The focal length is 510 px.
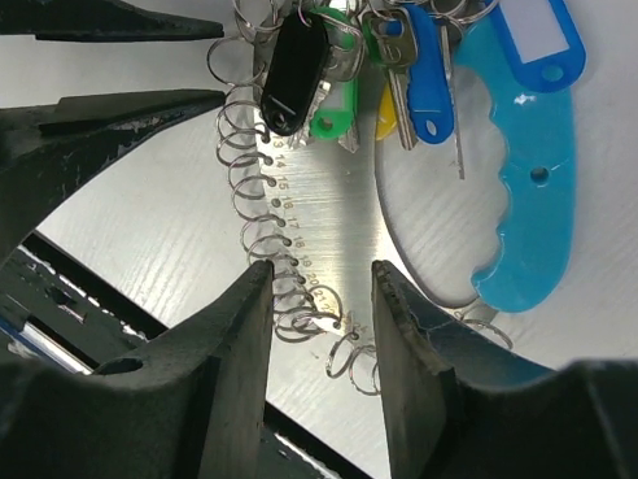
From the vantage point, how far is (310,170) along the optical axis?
0.700 ft

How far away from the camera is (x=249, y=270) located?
131 mm

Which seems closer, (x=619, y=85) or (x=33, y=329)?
(x=619, y=85)

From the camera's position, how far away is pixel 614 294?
197 millimetres

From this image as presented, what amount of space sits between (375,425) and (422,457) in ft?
0.651

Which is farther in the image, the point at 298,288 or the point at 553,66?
the point at 298,288

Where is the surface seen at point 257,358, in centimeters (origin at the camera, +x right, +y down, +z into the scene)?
(-1.3, 2.5, 10.7)

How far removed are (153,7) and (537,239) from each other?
0.589 feet

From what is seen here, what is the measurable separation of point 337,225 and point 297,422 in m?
0.118

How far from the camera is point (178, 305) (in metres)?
0.266

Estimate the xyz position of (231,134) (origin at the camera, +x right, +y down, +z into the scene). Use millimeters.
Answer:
(-38, -45, 216)

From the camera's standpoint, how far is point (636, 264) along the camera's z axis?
190 mm

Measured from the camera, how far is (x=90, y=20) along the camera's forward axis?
5.34 inches

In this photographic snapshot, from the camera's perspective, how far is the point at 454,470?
62 millimetres

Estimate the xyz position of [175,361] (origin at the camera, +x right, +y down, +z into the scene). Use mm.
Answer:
(-21, 18, 77)

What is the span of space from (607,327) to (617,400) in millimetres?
197

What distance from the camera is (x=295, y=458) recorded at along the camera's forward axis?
0.282 metres

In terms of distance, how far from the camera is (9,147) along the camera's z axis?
0.420 ft

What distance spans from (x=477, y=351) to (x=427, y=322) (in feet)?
0.051

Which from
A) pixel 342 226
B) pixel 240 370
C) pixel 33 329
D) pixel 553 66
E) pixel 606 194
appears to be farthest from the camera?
pixel 33 329

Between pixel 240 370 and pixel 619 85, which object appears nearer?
pixel 240 370

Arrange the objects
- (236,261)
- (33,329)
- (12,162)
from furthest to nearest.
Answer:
(33,329), (236,261), (12,162)
